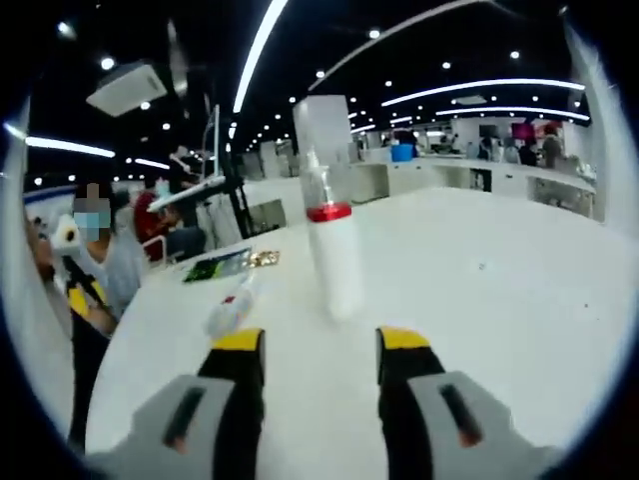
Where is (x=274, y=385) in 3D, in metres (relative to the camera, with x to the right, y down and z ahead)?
(-0.043, 0.135, 0.153)

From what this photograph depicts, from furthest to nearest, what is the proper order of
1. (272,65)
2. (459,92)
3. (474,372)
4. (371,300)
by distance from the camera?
(459,92)
(272,65)
(371,300)
(474,372)

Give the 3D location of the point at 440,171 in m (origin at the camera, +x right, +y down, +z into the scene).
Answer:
(1.508, -0.831, 2.224)

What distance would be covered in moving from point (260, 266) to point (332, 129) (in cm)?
471.0

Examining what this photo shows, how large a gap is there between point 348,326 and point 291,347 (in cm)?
6.7

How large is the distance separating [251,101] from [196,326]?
203.50 inches

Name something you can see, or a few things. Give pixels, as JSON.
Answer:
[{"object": "white table", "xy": [519, 289]}]

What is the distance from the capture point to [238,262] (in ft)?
1.398

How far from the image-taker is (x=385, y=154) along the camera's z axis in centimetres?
303.4

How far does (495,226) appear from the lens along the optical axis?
36.0 centimetres

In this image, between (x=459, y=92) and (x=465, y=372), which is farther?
(x=459, y=92)

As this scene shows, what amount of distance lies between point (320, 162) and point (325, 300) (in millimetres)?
4560

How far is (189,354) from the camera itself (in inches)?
7.47

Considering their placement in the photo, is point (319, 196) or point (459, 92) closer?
point (319, 196)

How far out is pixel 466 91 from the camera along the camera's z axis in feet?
10.615

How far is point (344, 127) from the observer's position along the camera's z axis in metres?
4.440

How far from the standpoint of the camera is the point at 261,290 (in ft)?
1.030

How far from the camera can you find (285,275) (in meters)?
0.347
